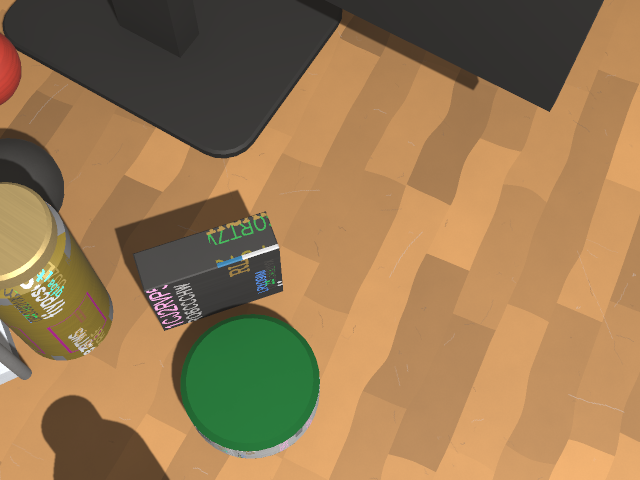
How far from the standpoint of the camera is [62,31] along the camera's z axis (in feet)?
2.167

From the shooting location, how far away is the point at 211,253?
51.9 centimetres

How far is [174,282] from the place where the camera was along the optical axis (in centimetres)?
51.3

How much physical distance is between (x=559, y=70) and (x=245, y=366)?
0.820 feet

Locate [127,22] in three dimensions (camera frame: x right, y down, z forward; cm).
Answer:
(-14.2, -16.1, 65.1)

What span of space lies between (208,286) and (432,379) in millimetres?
157

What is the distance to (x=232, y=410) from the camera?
52.6 centimetres

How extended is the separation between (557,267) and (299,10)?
0.271 m

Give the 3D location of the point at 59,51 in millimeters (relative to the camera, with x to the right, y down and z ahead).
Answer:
(-193, -140, 653)

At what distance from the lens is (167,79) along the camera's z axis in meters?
0.645

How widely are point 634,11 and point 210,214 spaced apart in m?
0.365

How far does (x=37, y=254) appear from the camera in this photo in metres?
0.443

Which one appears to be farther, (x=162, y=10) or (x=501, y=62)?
(x=162, y=10)

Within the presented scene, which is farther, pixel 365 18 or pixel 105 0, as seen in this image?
pixel 105 0

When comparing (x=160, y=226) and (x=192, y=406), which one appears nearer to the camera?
(x=192, y=406)

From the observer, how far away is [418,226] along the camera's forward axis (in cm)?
61.2

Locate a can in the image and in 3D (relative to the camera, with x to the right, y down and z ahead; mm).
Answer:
[250, 385], at (-42, 88, 532)

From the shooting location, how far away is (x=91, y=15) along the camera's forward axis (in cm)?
66.6
